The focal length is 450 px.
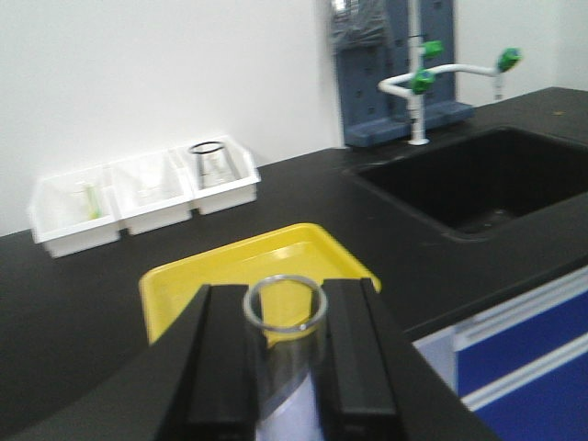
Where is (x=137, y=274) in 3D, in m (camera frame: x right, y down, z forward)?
(-0.272, 0.135, 0.840)

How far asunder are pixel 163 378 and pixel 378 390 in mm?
39

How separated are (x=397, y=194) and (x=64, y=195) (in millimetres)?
831

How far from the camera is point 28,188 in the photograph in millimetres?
1067

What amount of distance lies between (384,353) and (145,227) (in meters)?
0.95

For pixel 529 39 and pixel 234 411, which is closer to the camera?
pixel 234 411

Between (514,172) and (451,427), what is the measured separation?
137.2cm

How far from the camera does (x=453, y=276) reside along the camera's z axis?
0.71 m

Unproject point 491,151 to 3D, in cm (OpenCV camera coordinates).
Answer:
(58.0, -14.0, 128.5)

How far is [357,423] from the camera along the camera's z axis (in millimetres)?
79

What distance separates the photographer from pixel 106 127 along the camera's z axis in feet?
3.56

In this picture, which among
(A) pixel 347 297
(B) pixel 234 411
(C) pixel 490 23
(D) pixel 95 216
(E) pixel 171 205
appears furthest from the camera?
(C) pixel 490 23

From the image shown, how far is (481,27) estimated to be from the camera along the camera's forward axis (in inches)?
55.15

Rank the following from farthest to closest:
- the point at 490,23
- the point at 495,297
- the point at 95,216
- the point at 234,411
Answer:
the point at 490,23
the point at 95,216
the point at 495,297
the point at 234,411

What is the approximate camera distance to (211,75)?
114.2cm

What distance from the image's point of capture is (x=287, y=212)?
989mm

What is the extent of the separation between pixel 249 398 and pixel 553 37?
5.881 feet

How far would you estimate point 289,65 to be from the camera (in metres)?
1.21

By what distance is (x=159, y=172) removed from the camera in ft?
3.80

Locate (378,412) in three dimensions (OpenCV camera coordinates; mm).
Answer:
(16, 36, 78)

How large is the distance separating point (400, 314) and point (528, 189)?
32.16 inches

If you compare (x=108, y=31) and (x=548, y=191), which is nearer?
(x=108, y=31)

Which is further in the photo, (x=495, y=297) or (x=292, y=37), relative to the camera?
(x=292, y=37)
